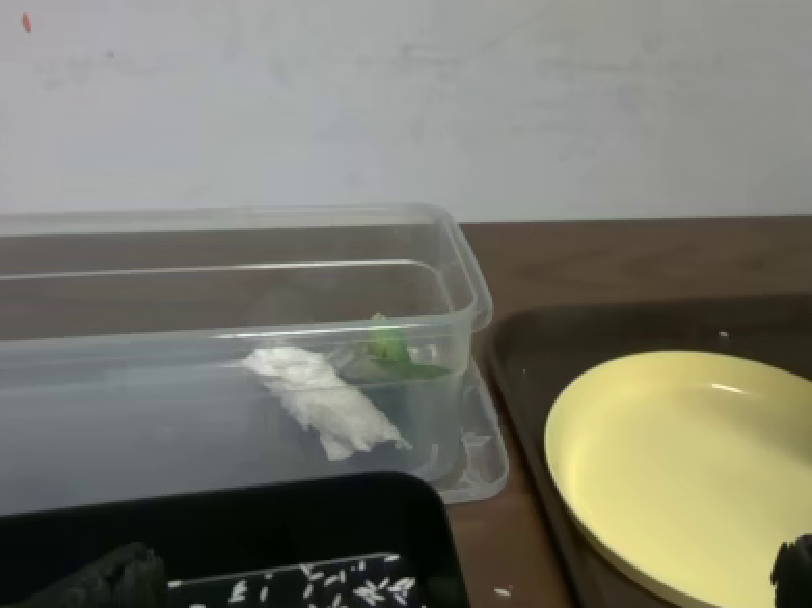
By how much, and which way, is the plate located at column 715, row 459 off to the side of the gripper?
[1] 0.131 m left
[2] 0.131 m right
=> [2] 0.131 m right
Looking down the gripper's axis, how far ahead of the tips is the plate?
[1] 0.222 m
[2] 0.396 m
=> [1] 0.222 m
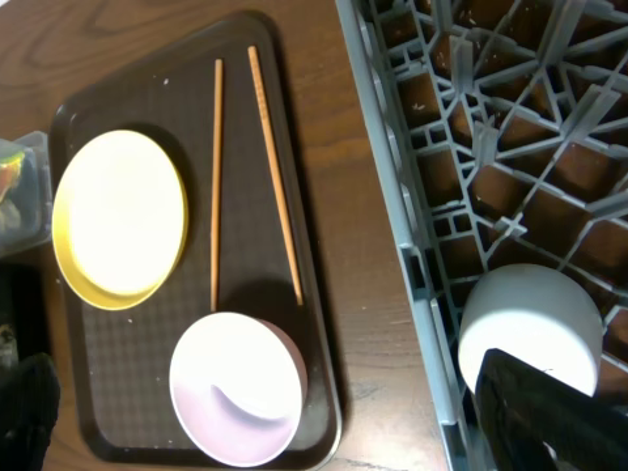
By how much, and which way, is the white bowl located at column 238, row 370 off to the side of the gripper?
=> 0.020 m left
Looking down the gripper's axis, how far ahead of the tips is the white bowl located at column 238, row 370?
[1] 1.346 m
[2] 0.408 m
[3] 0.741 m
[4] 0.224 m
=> [4] 0.224 m
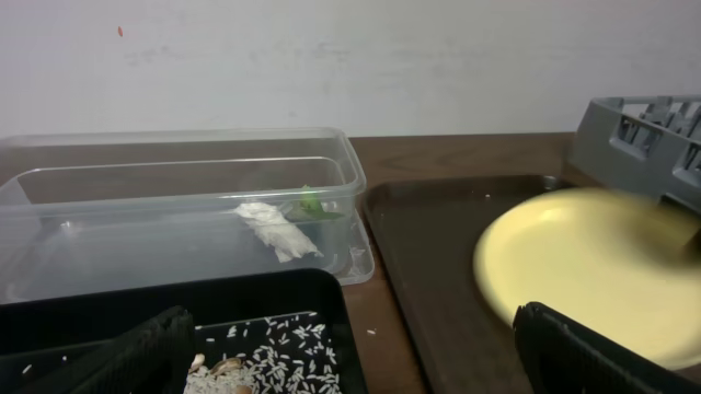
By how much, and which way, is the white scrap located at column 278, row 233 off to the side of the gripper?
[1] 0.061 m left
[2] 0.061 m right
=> [1] 0.061 m left
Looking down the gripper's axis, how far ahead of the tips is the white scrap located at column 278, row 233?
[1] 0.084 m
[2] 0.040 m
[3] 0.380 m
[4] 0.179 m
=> [4] 0.179 m
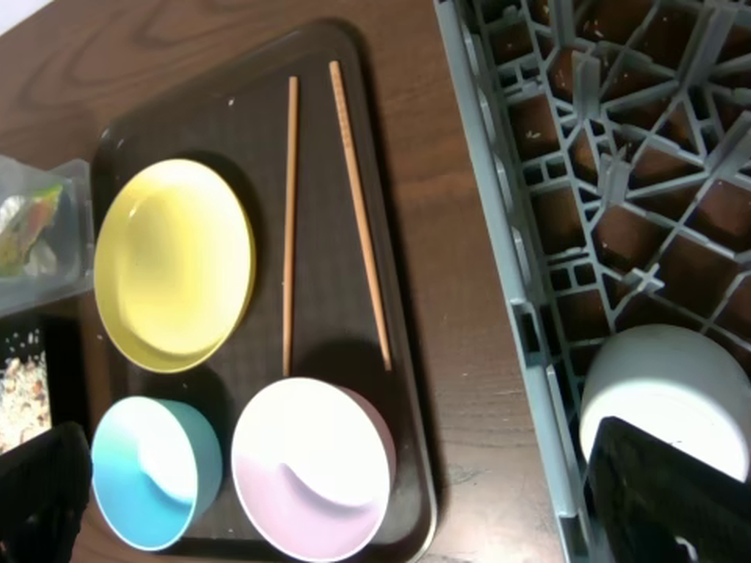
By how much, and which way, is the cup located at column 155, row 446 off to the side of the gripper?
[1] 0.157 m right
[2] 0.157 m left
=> [2] 0.157 m left
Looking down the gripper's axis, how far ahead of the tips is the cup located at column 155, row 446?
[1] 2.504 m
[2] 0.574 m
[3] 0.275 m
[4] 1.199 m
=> [3] 0.275 m
